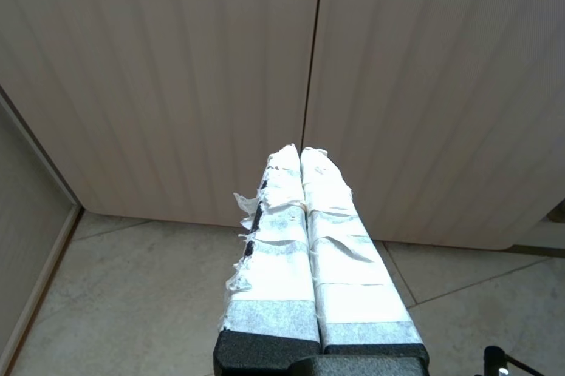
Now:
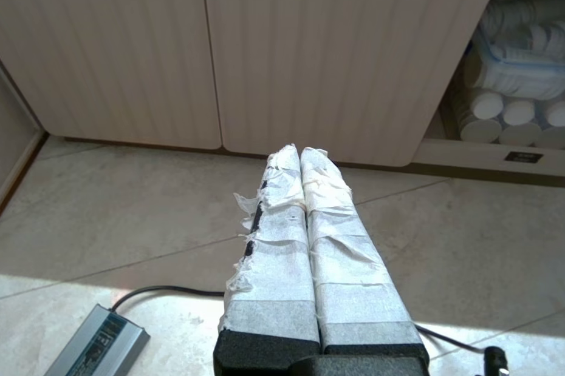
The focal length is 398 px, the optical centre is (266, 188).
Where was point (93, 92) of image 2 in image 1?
[148, 176]
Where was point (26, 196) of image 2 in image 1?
[65, 288]
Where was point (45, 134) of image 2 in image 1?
[82, 210]
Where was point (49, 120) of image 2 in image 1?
[91, 199]
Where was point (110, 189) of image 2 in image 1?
[162, 278]
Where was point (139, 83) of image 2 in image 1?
[205, 169]
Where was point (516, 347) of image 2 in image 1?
out of view
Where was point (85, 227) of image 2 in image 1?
[137, 329]
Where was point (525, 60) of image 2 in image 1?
out of view
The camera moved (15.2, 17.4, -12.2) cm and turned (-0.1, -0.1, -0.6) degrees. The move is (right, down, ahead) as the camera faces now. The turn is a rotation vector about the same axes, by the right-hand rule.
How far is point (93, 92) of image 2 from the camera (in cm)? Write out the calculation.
Same point in image 1: (148, 176)
Lens distortion: small
Corrected for the turn = (148, 176) rotated by (0.1, 0.1, 0.6) degrees = (149, 174)
Parallax in y = 174 - 92 = 82 px
Pixels from centre = 174 - 188 = -14 px
Depth = (focal length * move down - pixels from centre * move ahead) / parallax = (398 * 17.4 - (-14) * (-12.2)) / 82 = (6925.2 - 170.8) / 82 = 6754.4 / 82 = 82.4 cm
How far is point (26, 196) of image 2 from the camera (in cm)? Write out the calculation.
Same point in image 1: (65, 288)
Lens distortion: small
Corrected for the turn = (65, 288) rotated by (0.1, 0.1, 0.6) degrees = (65, 285)
Parallax in y = 285 - 196 = 89 px
Pixels from centre = 285 - 188 = 97 px
Depth = (focal length * move down - pixels from centre * move ahead) / parallax = (398 * 17.4 - 97 * (-12.2)) / 89 = (6925.2 - (-1183.4)) / 89 = 8108.6 / 89 = 91.1 cm
